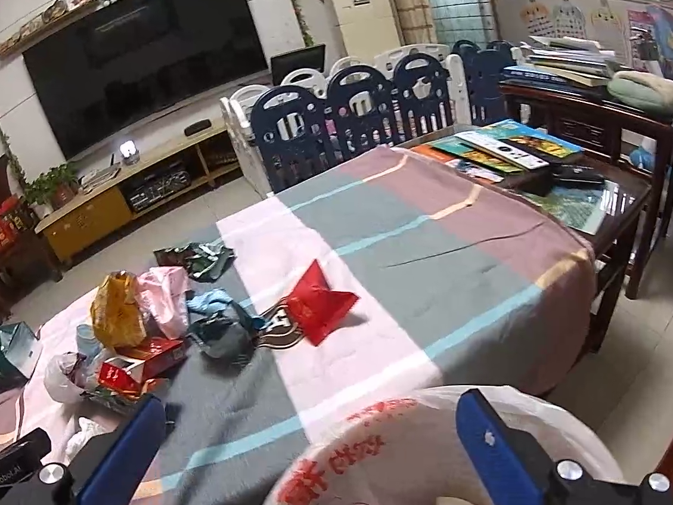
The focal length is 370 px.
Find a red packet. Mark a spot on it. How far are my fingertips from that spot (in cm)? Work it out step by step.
Where the fingertips would meet: at (316, 393), depth ~ 12.9 cm
Red packet: at (313, 305), depth ~ 38.2 cm
Forward = object depth - fingertip depth = 38.2 - 12.9 = 25.3 cm
Right of the fingertips ~ -0.2 cm
Down from the fingertips ~ -2.3 cm
Straight-line distance = sqrt(forward**2 + right**2 + down**2) = sqrt(25.3**2 + (-0.2)**2 + (-2.3)**2) = 25.4 cm
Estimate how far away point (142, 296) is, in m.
0.435
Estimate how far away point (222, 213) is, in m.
2.024
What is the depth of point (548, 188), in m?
0.500
